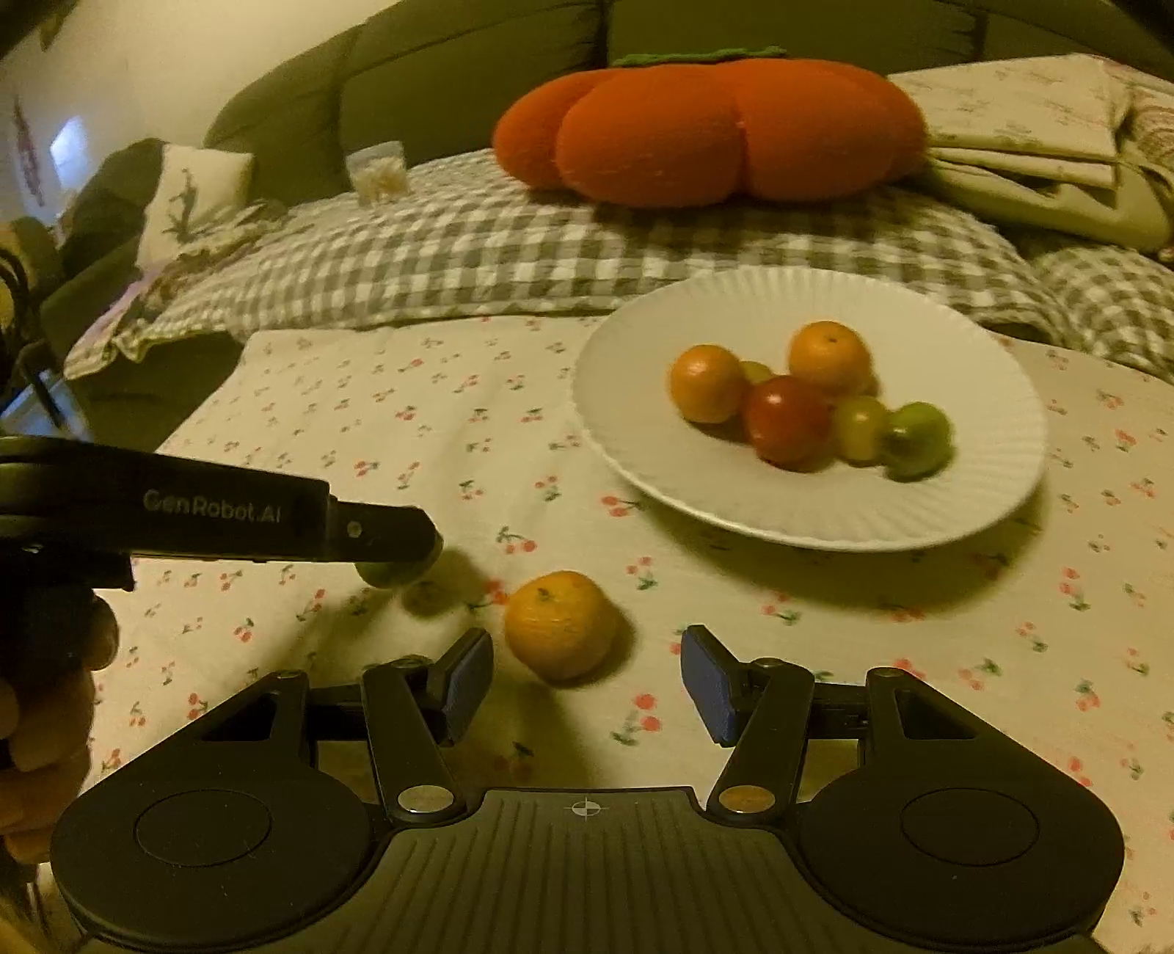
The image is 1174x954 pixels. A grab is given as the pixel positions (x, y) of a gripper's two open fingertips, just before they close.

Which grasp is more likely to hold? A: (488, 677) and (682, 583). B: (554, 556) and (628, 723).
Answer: B

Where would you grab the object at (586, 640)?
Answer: [[495, 594], [644, 689]]

